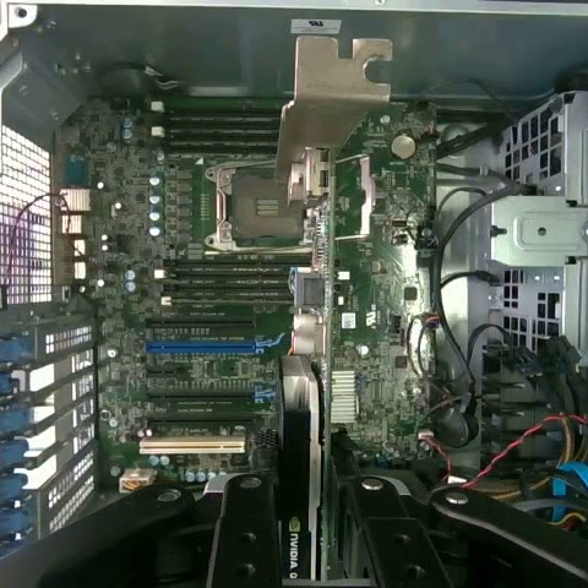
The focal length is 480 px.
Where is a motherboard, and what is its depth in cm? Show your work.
Pixel: (206, 282)
Endpoints: (92, 295), (427, 290)
Size in pixels = √((427 - 92)² + (295 - 290)²) = 335 px
Real size ≈ 28.1 cm
Depth = focal length · real size / size in pixels = 480 · 28.1 / 335 = 40.3 cm
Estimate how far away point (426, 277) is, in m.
0.408
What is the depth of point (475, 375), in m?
0.403
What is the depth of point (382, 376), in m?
0.409
